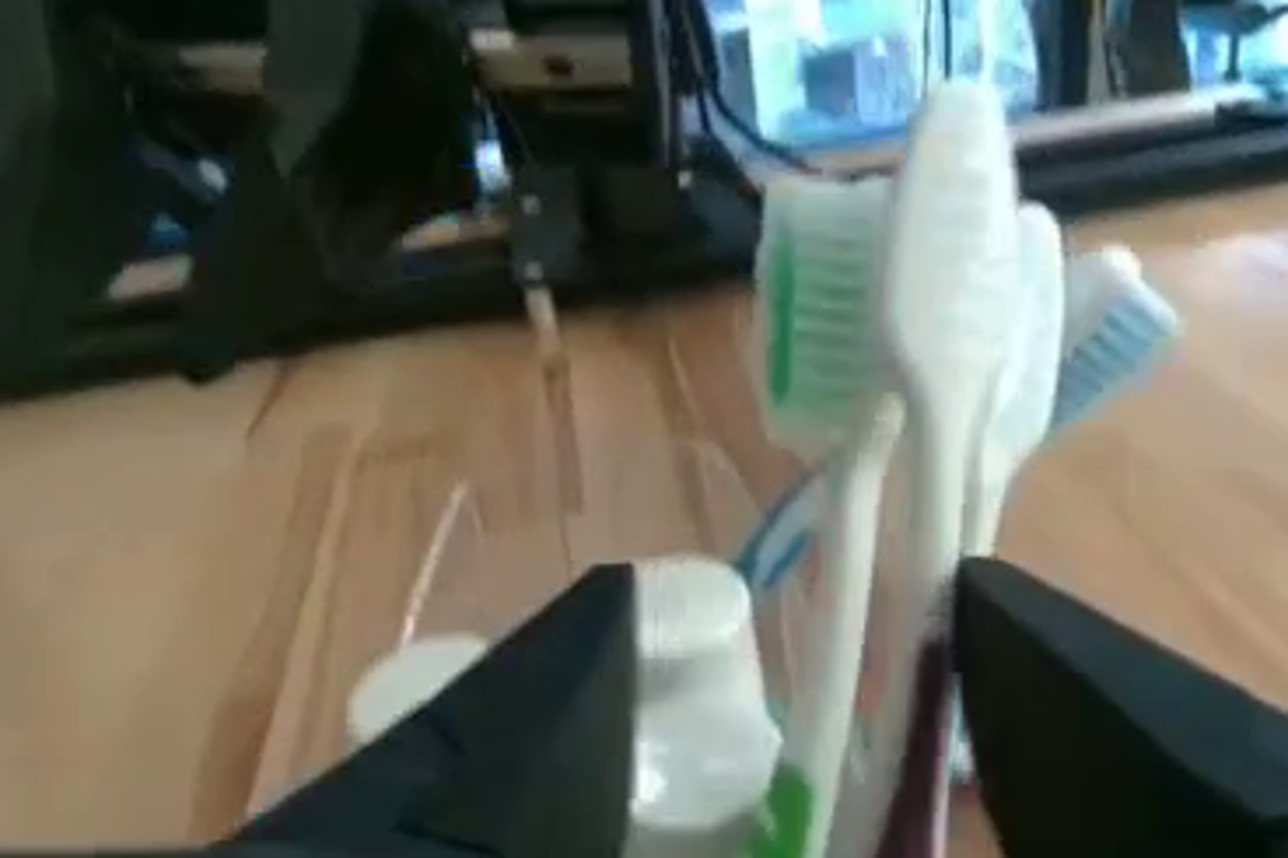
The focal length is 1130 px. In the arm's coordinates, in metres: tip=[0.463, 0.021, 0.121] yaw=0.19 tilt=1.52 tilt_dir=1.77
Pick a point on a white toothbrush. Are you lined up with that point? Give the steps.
White toothbrush: pixel (939, 376)
Going straight down, the gripper lands at: (815, 596)
Error right in the picture: about 0.014 m
Error up in the picture: about 0.002 m
Picture right, in the arm's axes = (cos(yaw), sin(yaw)) = (cos(0.19), sin(0.19)) = (0.982, 0.189)
Picture up, in the arm's axes = (-sin(yaw), cos(yaw)) = (-0.189, 0.982)
Move = error right * picture right + error up * picture up = 0.014 * (0.982, 0.189) + 0.002 * (-0.189, 0.982) = (0.013, 0.005) m
Target = tip + move = (0.463, 0.021) + (0.013, 0.005) = (0.476, 0.026) m
Length of the move = sqrt(0.013^2 + 0.005^2) = 0.014 m
Lined up (within 0.02 m)? 0.014 < 0.02, so yes
